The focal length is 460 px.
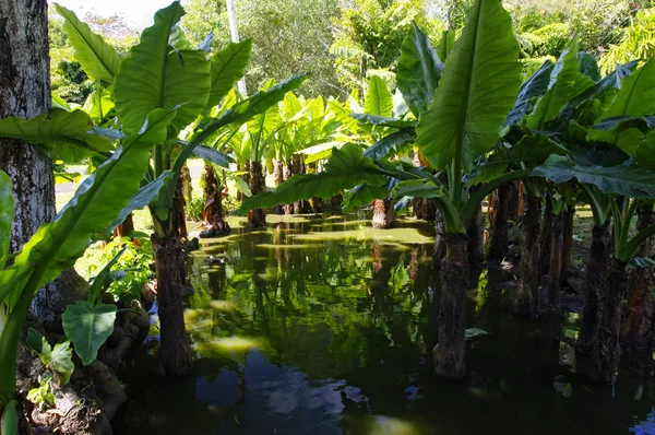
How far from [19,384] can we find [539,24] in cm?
2375

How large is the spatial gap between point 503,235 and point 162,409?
225 inches

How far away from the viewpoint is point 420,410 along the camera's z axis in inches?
135

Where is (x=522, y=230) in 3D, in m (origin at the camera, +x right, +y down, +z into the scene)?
(2.04, 0.13, 4.82)

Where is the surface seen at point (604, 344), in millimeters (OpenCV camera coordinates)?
(2139, 983, 3562)

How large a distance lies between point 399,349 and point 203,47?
3424 mm

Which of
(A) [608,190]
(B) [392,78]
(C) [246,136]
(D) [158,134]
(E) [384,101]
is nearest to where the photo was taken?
(D) [158,134]

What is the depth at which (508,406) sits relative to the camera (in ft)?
11.4

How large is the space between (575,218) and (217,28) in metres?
22.1

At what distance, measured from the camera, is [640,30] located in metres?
9.27

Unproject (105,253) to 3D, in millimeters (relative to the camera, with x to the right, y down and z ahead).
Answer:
(-2692, 430, 5586)

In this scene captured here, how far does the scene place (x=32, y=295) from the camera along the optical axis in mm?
2072

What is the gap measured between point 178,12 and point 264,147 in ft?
25.9

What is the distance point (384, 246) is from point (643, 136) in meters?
5.62

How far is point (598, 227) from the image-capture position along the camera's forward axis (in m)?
3.76

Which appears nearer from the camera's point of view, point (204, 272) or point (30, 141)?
point (30, 141)

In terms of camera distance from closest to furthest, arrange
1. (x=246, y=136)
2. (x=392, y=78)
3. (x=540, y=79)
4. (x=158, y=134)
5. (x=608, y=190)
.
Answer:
(x=158, y=134)
(x=608, y=190)
(x=540, y=79)
(x=246, y=136)
(x=392, y=78)

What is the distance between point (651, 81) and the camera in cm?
321

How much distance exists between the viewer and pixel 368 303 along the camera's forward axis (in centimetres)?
572

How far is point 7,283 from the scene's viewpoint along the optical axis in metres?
1.84

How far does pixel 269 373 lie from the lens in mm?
4031

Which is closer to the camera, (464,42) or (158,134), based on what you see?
(158,134)

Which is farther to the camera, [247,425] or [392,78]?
[392,78]
